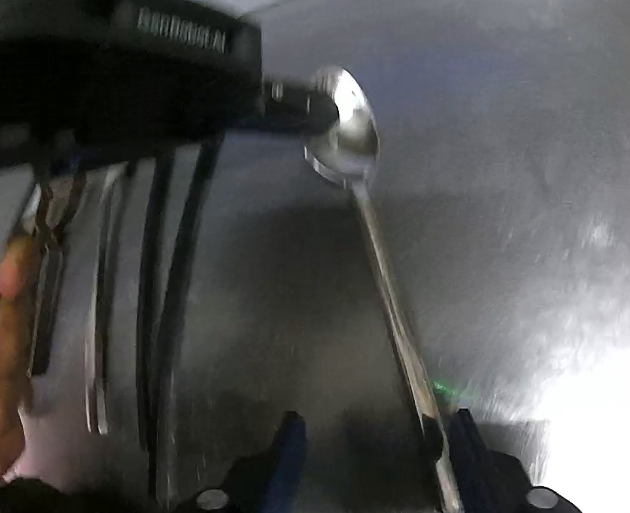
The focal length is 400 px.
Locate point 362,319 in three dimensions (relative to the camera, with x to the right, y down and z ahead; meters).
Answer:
(0.020, 0.027, 0.170)

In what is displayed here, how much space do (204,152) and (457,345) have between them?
187 millimetres

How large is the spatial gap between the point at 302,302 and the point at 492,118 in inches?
5.07

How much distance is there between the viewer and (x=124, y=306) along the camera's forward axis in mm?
230

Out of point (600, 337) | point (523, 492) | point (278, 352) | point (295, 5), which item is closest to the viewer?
point (523, 492)

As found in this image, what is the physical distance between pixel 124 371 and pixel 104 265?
0.078m

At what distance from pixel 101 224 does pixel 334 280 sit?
0.629ft

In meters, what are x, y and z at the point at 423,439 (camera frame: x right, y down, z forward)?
(0.043, 0.073, 0.145)

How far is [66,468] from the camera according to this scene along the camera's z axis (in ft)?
0.724

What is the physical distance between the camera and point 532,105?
6.77 inches

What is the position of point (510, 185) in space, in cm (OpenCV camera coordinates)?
(8.6, -3.4, 16.4)

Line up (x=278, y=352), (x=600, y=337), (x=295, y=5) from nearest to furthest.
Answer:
(x=600, y=337) < (x=278, y=352) < (x=295, y=5)

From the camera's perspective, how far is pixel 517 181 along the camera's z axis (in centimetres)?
16.3

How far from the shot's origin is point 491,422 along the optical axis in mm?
137

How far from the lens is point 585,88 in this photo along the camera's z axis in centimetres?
16.4

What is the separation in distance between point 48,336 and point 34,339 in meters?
0.018

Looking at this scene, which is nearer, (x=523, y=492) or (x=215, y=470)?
(x=523, y=492)

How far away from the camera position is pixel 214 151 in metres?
0.238

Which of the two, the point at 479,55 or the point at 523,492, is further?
the point at 479,55

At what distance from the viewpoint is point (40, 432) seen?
24.3 centimetres

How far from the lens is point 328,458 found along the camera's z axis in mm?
157

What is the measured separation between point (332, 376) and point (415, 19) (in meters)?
0.215

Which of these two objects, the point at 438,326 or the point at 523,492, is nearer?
the point at 523,492
